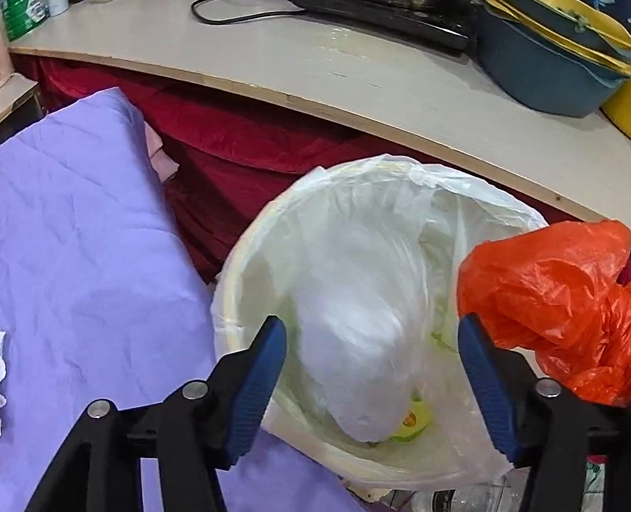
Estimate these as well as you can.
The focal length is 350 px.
- Please compute the straight-line distance between the point at x=288, y=49 and the point at x=223, y=193. Measure in inches. Tell me briefly.
- Estimated: 11.4 in.
- How far from the camera would you say the point at x=242, y=10 is? Measure in inches. Tell me briefly.
- 18.4 in or so.
- which one is more distant the point at x=624, y=180 or the point at x=223, y=193
Answer in a sentence.
- The farther one is the point at x=223, y=193.
- The point at x=104, y=369 is how far from the point at x=522, y=307? Measure in inches. Tell me briefly.
- About 9.8 in, straight-line.
- Report the depth difference of the point at x=288, y=49 with respect to the point at x=522, y=307. Measure in inches. Tell me briefly.
- Around 10.9 in, I think.
- Distance, the point at x=244, y=429 to the point at x=242, y=10? Measure in inches. Answer in a sentence.
- That's roughly 23.3 in.
